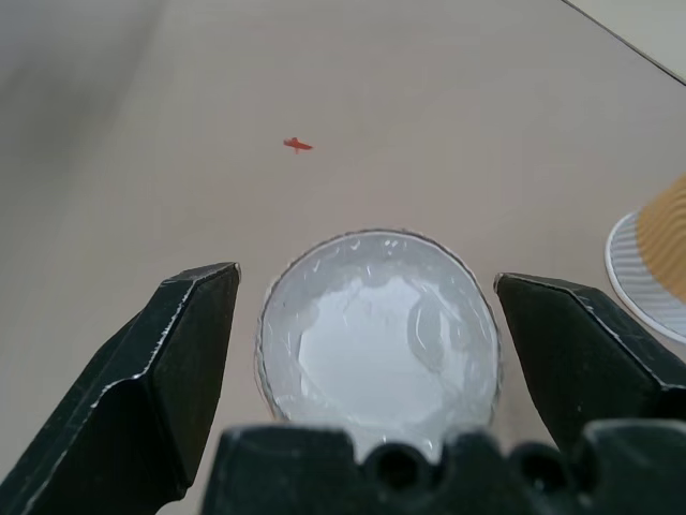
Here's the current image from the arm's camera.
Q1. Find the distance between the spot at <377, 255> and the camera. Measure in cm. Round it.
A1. 11

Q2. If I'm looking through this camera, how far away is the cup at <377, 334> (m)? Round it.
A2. 0.10

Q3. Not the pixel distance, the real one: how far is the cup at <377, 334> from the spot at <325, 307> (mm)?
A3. 14

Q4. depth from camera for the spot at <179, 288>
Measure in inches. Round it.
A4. 3

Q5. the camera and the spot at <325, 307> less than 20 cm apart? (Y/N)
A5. Y

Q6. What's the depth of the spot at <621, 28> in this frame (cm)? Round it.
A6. 29

